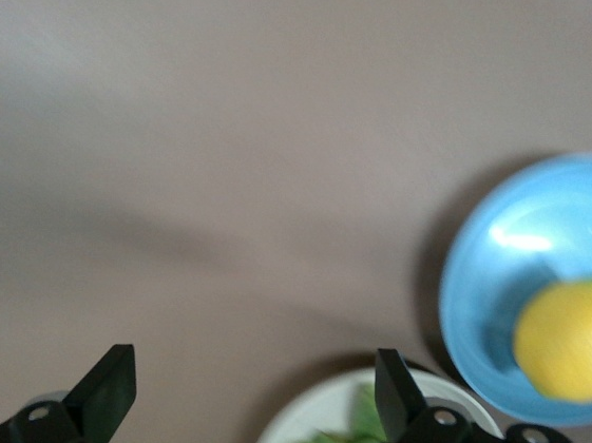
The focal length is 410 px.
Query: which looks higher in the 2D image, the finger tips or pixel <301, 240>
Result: Pixel <301, 240>
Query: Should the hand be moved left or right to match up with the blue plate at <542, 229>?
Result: Right
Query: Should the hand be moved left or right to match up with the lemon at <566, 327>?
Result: Right
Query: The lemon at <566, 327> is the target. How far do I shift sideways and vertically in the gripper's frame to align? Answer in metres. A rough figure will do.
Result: Right by 0.19 m / down by 0.02 m
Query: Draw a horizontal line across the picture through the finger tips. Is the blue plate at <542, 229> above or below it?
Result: Above
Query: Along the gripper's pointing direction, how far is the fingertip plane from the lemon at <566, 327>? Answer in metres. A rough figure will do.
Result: ~0.10 m
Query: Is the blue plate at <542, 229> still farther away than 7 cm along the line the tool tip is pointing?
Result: Yes
